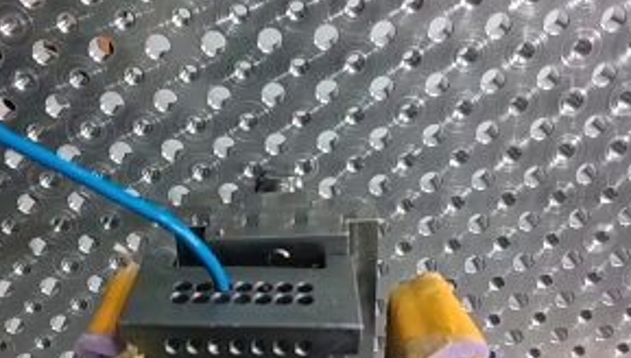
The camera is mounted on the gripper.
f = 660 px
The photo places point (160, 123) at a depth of 0.245 m.
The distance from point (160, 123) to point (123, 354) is 0.132 m.
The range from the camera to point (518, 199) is 0.268 m.
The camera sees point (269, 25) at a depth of 0.231 m.
